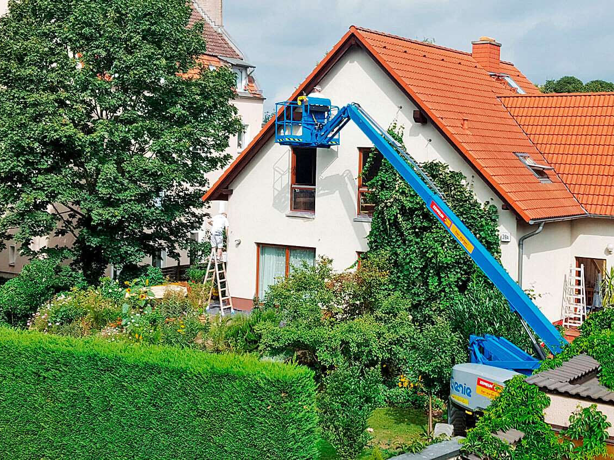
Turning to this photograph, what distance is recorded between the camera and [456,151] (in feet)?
60.3

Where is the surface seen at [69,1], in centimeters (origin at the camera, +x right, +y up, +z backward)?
(-674, 649, -2209)

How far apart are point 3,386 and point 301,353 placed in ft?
19.2

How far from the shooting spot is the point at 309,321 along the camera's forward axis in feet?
50.9

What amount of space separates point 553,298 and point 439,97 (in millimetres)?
5838

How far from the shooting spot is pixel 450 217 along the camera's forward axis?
50.2ft

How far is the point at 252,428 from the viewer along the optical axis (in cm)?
1060

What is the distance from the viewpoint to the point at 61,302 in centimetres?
1897

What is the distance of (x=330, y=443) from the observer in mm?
11971

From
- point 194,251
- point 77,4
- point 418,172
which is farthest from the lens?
point 194,251

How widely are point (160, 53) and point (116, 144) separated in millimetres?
2907

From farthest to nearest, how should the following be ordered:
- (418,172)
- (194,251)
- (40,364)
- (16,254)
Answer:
(16,254)
(194,251)
(418,172)
(40,364)

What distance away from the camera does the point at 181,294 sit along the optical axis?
18802 mm

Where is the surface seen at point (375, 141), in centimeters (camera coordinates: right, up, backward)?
(159, 208, -1800)

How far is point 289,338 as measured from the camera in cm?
1525

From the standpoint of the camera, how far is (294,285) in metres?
16.3

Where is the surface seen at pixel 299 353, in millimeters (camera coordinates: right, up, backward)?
(-150, -2530, -15837)

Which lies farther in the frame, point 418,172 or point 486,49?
point 486,49

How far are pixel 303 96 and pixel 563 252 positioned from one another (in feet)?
25.5

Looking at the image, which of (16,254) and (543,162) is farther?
(16,254)

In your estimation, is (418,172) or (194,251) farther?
(194,251)

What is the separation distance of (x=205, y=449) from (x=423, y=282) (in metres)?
8.46

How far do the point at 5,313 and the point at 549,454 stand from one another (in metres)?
16.9
